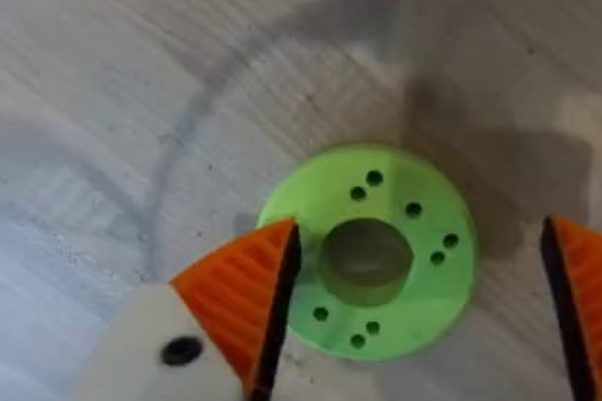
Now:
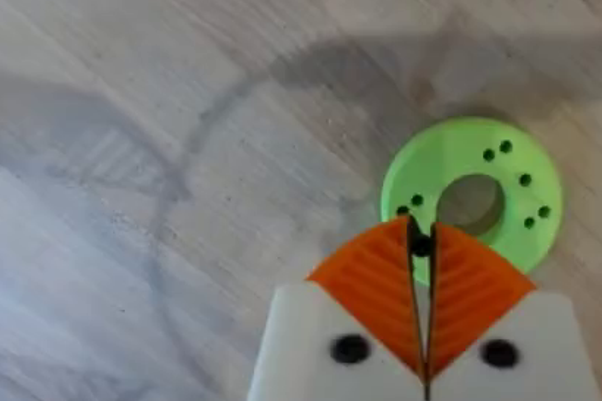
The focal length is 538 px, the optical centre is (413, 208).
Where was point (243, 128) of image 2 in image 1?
[209, 152]
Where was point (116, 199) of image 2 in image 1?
[74, 235]
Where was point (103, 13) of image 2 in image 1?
[38, 23]
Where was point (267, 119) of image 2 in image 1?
[237, 140]
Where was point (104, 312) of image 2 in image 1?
[73, 358]
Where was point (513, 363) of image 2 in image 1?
on the gripper
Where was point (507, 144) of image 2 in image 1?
moved
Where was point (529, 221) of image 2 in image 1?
moved
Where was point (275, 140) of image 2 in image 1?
[247, 164]
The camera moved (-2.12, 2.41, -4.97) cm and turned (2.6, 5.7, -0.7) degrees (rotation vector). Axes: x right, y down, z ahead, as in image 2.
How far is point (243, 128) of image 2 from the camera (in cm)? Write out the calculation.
In image 1: (209, 152)
Lens distortion: small
Without the rotation = (209, 152) rotated by (-2.6, -5.7, 0.7) degrees = (147, 172)
Shift in x = 147 - 243 = -96 px
Pixels from centre = 147 - 413 = -266 px
Depth = (focal length × move right - pixels from centre × move ahead) / shift = (538 × (-2.12) - (-266) × (-4.97)) / (-96) = (-1140.56 - 1322.02) / (-96) = -2462.58 / (-96) = 25.7 cm
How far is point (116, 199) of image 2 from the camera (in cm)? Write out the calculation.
In image 1: (74, 235)
Lens distortion: small
Without the rotation = (74, 235) rotated by (-2.6, -5.7, 0.7) degrees = (-8, 258)
Shift in x = -8 - 116 = -124 px
Pixels from centre = -8 - 413 = -421 px
Depth = (focal length × move right - pixels from centre × move ahead) / shift = (538 × (-2.12) - (-421) × (-4.97)) / (-124) = (-1140.56 - 2092.37) / (-124) = -3232.93 / (-124) = 26.1 cm
